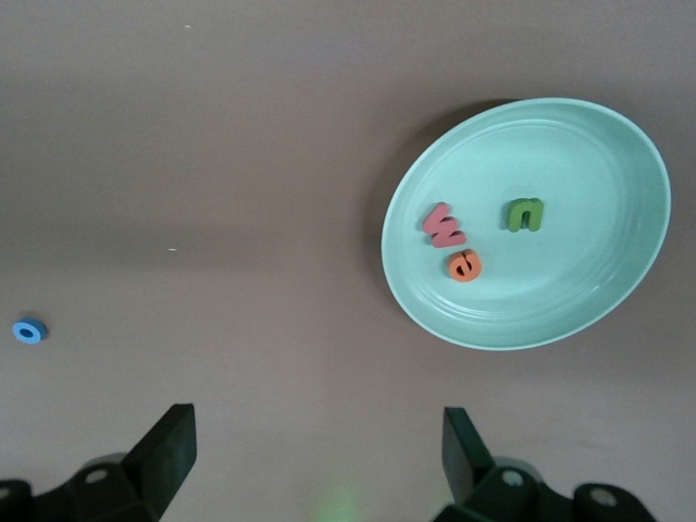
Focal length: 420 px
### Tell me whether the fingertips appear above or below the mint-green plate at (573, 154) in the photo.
Below

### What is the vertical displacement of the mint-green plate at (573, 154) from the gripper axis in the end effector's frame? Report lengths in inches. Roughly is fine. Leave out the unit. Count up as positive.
+5

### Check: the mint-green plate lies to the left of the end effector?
No

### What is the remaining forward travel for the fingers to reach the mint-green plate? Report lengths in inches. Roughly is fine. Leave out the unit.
5

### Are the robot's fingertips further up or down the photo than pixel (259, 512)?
Up

